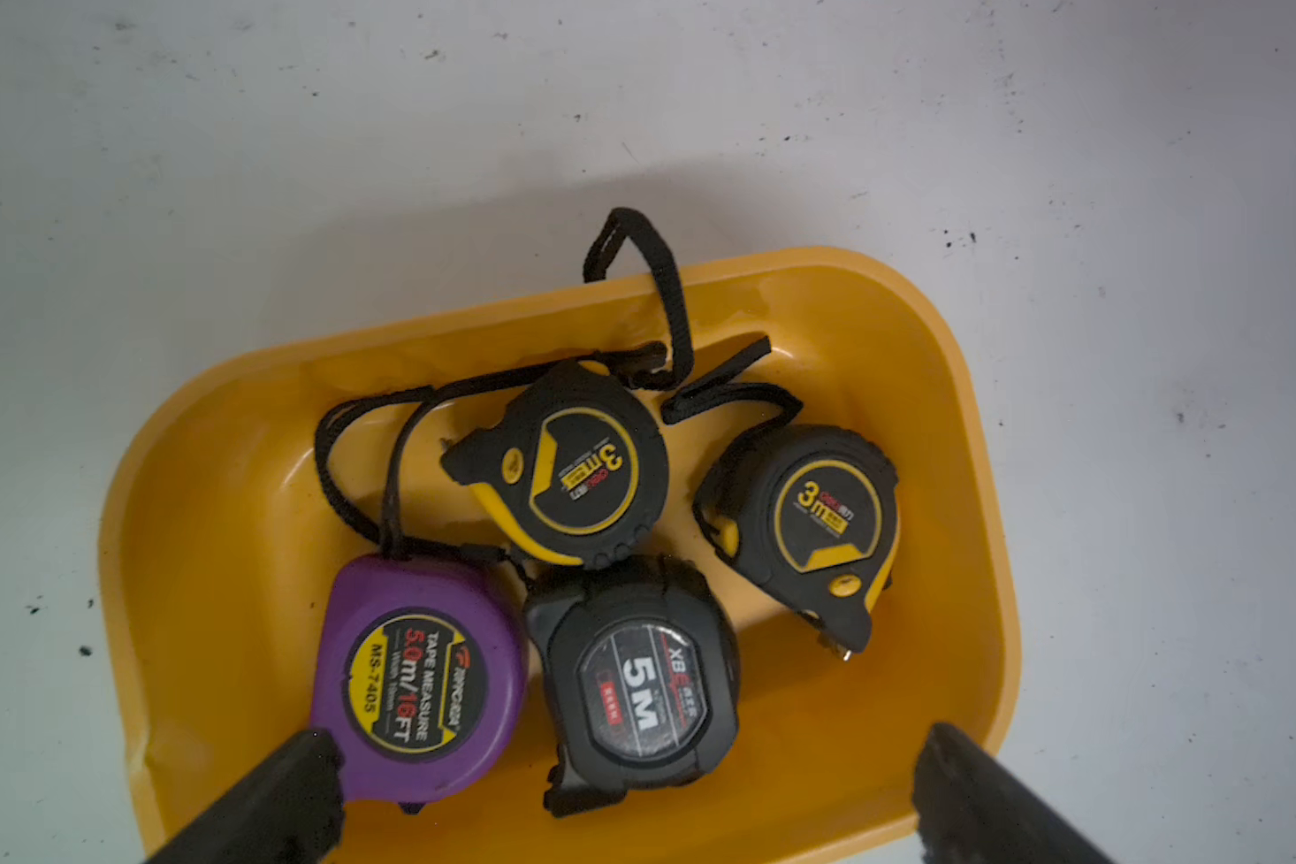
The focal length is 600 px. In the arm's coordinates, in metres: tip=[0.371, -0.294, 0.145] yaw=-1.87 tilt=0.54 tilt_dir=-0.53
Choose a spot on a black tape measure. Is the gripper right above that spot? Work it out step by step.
Black tape measure: pixel (629, 630)
Spot straight below the gripper: (588, 607)
Offset right in the image: about 0.013 m
Offset up in the image: about -0.006 m
Image right, in the arm's axes = (cos(yaw), sin(yaw)) = (cos(-1.87), sin(-1.87)) = (-0.295, -0.956)
Image up, in the arm's axes = (-sin(yaw), cos(yaw)) = (0.956, -0.295)
Move = offset right * image right + offset up * image up = 0.013 * (-0.295, -0.956) + (-0.006) * (0.956, -0.295) = (-0.010, -0.011) m
New position = tip + move = (0.371, -0.294) + (-0.010, -0.011) = (0.361, -0.305) m
Length of the move = sqrt((-0.010)^2 + (-0.011)^2) = 0.015 m
Lined up (within 0.02 m)? 0.015 < 0.02, so yes
